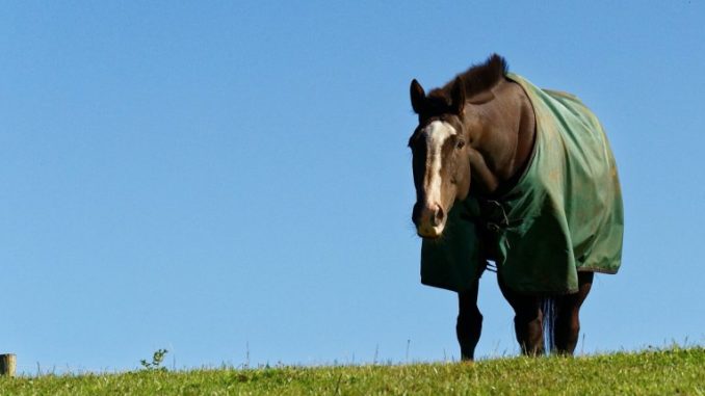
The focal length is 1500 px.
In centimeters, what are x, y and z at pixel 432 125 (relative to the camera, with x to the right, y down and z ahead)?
(74, -68, 1402)

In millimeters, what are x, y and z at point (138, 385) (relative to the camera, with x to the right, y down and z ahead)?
(-2031, 1779, 14297)

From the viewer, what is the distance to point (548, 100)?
1636 centimetres

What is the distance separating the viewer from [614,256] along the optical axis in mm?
16906

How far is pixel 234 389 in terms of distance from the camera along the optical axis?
1370 centimetres

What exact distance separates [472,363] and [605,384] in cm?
171

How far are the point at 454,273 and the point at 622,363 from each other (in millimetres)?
2030

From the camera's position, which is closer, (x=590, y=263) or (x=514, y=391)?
(x=514, y=391)

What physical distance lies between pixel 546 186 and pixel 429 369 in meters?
2.37

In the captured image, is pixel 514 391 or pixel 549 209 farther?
pixel 549 209

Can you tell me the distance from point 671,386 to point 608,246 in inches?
166

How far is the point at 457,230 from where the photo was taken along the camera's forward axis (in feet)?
50.4

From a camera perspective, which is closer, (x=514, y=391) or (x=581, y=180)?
(x=514, y=391)

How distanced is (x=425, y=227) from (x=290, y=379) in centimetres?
197

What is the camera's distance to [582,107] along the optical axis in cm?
1764

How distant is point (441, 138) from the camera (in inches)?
549

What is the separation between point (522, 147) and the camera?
15.0 meters

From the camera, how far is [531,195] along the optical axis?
1505cm

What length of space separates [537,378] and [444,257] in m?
2.54

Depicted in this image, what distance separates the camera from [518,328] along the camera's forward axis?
51.4 ft

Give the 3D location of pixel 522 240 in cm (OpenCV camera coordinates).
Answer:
(172, 43, 1519)
